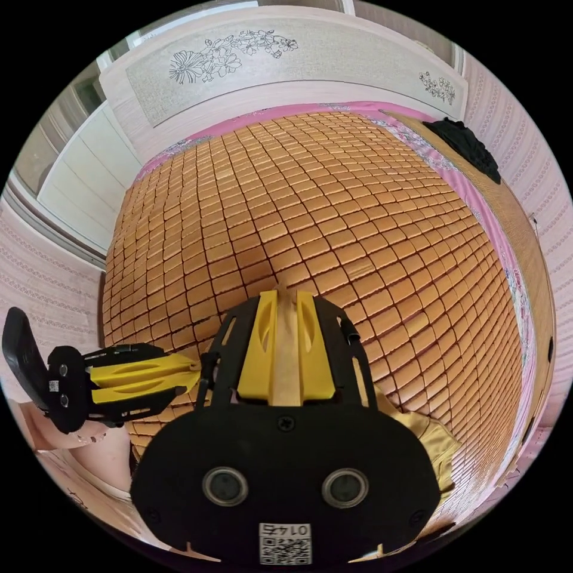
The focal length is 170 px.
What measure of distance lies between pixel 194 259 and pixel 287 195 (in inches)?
6.93

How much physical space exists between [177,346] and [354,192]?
14.02 inches

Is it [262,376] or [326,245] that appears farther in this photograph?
[326,245]

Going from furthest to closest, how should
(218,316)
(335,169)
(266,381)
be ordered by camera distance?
1. (335,169)
2. (218,316)
3. (266,381)

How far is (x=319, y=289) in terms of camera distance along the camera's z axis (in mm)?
198

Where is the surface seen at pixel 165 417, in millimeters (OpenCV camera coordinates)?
(-183, 183, 164)

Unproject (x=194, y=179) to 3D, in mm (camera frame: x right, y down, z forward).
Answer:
(-206, -249, 284)

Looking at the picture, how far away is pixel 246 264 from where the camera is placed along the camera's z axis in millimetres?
214

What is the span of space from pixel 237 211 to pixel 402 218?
10.50 inches

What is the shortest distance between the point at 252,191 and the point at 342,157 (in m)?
0.200

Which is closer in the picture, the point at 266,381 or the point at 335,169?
the point at 266,381

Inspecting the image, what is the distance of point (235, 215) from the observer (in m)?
0.240

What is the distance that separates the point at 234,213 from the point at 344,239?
174mm

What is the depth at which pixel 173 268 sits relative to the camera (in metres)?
0.225

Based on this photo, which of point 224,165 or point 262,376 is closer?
point 262,376

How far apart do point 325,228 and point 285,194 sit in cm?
9.3

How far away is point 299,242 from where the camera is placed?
0.217m

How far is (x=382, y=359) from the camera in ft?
0.555

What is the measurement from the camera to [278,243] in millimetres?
219

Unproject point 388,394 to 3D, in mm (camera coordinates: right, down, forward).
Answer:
(119, 121, 157)

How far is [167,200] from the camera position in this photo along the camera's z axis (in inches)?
10.96

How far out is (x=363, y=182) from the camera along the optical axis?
0.241m

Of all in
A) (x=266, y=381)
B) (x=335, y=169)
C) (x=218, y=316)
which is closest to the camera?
(x=266, y=381)
